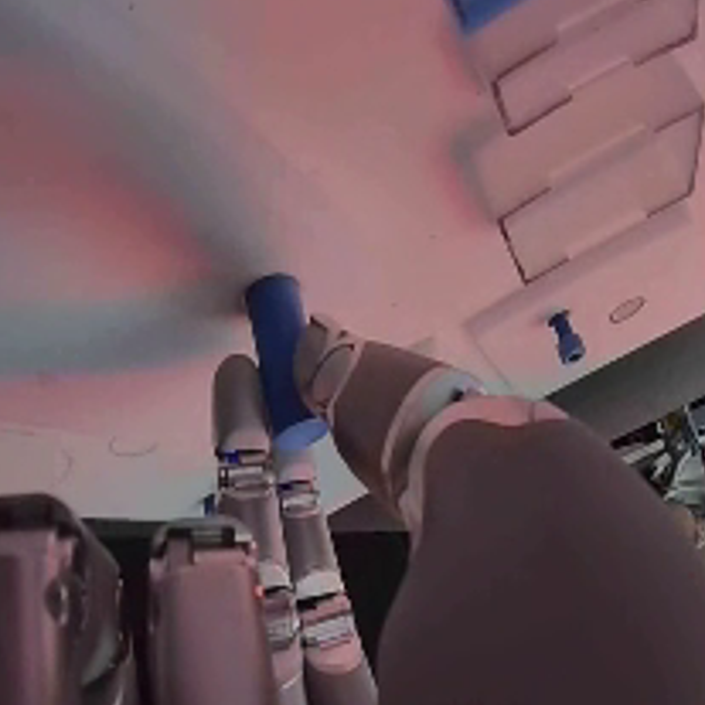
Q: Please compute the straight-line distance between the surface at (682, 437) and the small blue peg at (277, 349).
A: About 1.444 m.
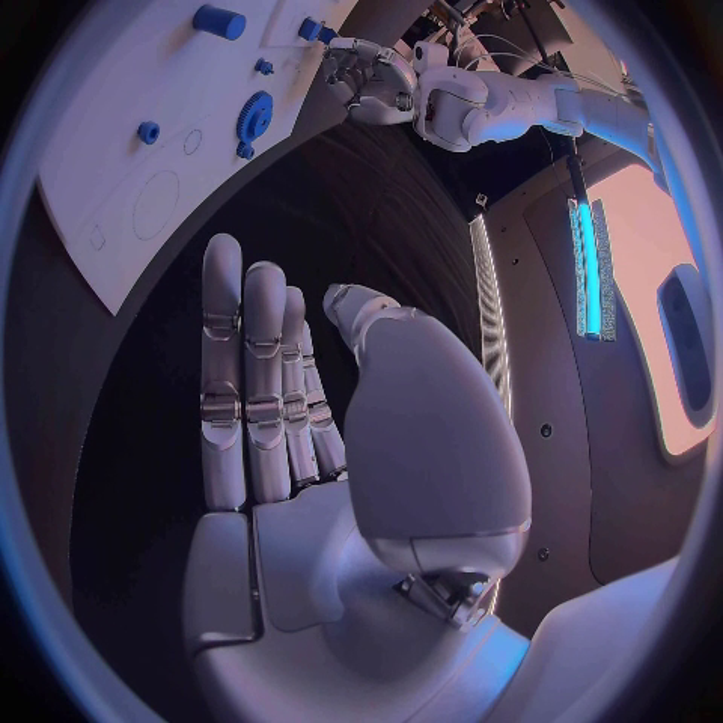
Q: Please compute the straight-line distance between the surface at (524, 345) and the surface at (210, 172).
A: About 2.121 m.
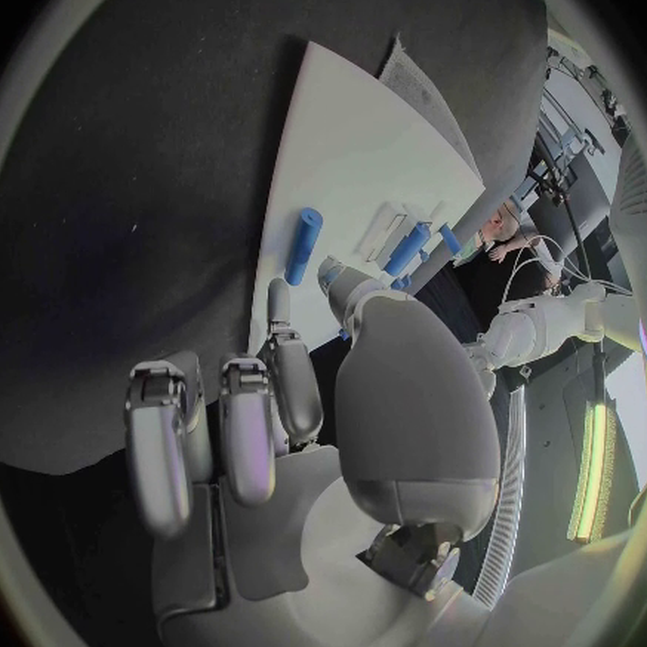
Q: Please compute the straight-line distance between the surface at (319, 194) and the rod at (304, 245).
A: About 0.027 m.
